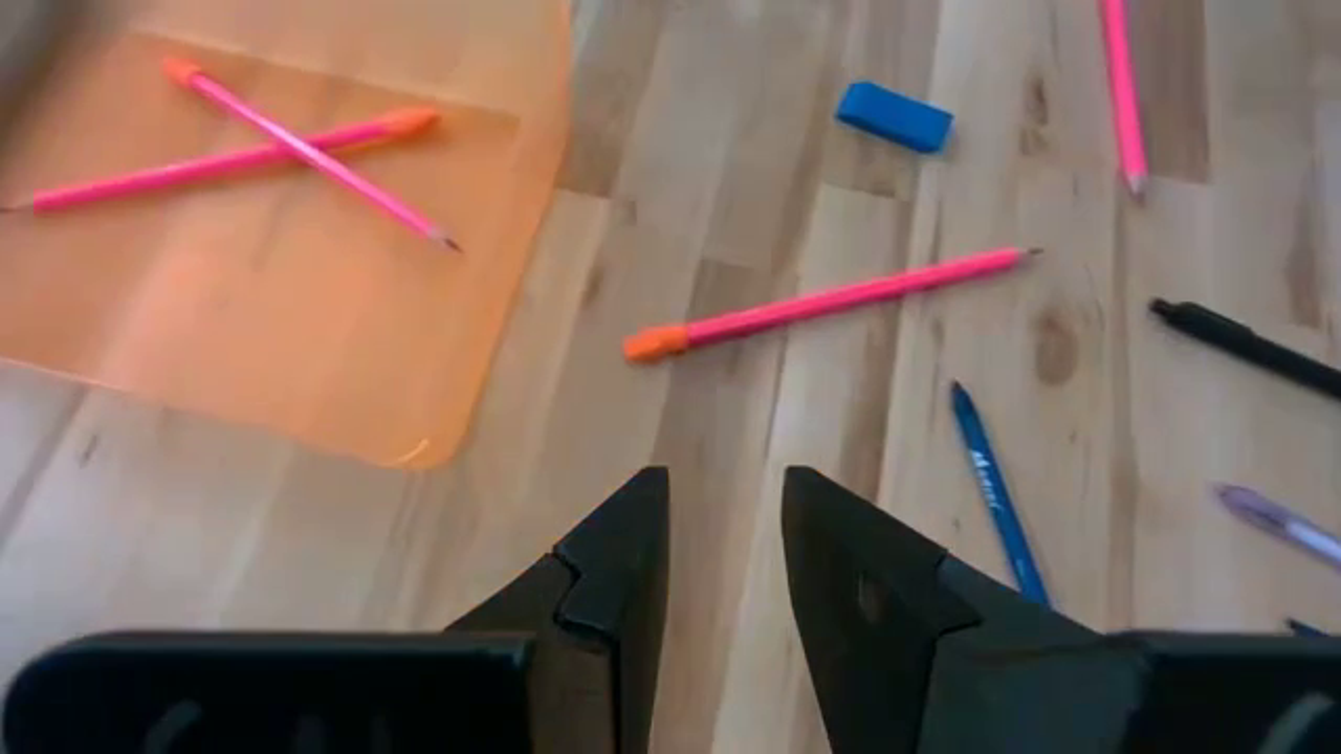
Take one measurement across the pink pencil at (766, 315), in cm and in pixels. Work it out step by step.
Real size ≈ 18.1 cm
Edge pixels: (624, 351), (1031, 249)
Apparent size = √((1031 − 624)² + (351 − 249)²) = 420 px
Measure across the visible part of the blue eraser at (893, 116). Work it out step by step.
Real size ≈ 4.9 cm
Edge pixels: (844, 97), (946, 137)
Apparent size = √((946 − 844)² + (137 − 97)²) = 110 px
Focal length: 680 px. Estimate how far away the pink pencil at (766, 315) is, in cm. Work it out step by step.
Depth = focal length × real size / apparent size = 680 × 18.1 / 420 = 29.3 cm
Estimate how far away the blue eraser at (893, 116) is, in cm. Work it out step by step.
Depth = focal length × real size / apparent size = 680 × 4.9 / 110 = 30.3 cm
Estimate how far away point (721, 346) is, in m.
0.274
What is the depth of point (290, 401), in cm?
26.3
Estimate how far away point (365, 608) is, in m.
0.240
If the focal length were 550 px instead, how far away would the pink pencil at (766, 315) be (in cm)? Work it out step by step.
Depth = focal length × real size / apparent size = 550 × 18.1 / 420 = 23.7 cm
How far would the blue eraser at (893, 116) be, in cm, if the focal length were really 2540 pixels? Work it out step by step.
Depth = focal length × real size / apparent size = 2540 × 4.9 / 110 = 113.1 cm
